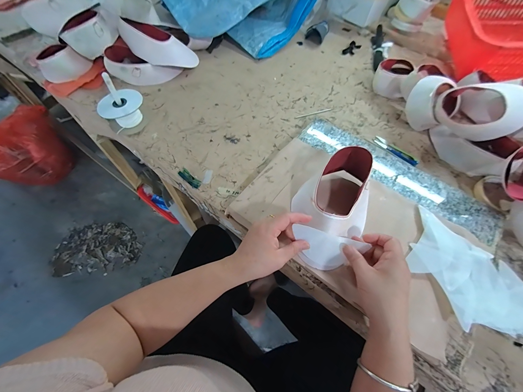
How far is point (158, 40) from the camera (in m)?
0.557
